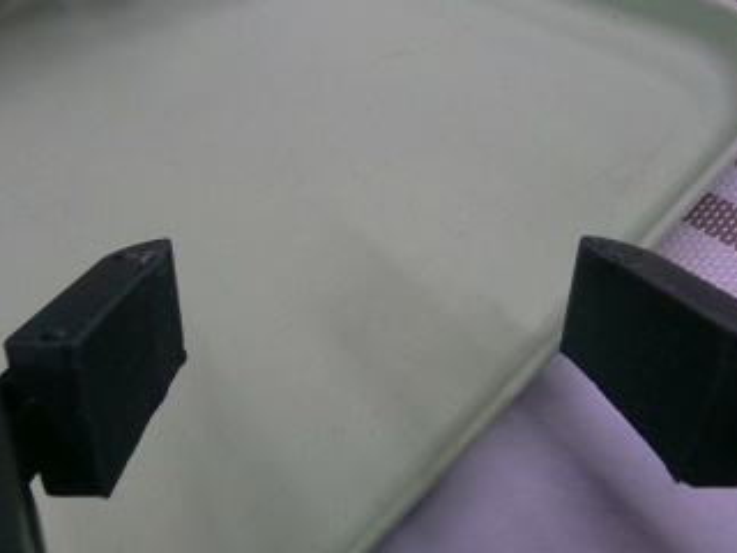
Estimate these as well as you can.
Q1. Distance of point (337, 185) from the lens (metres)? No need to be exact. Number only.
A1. 0.16

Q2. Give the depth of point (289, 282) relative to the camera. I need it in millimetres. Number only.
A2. 153

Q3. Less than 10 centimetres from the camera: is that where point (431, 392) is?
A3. Nope

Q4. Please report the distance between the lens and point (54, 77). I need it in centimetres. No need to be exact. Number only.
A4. 24

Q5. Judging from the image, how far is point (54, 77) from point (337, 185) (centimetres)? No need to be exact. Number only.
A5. 18

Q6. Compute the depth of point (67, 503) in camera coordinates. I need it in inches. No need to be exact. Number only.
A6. 5

